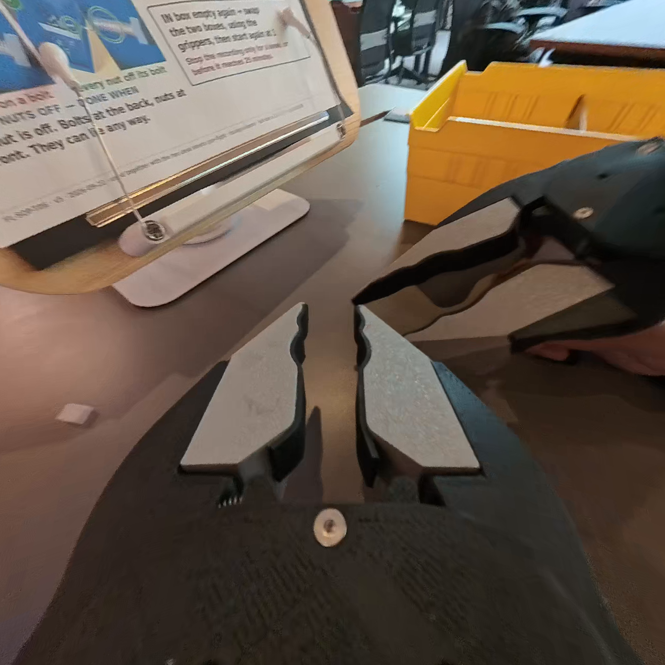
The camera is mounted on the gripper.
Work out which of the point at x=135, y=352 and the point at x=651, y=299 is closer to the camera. the point at x=651, y=299
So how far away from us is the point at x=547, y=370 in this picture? around 20.0 centimeters
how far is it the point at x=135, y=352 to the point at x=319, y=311 around 15.1 centimeters
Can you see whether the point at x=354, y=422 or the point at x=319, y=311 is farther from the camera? the point at x=319, y=311
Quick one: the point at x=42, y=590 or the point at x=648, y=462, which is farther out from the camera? the point at x=648, y=462
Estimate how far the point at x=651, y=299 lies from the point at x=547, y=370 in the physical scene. around 11.6 centimeters
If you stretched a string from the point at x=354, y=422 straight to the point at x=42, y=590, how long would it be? around 17.7 centimeters
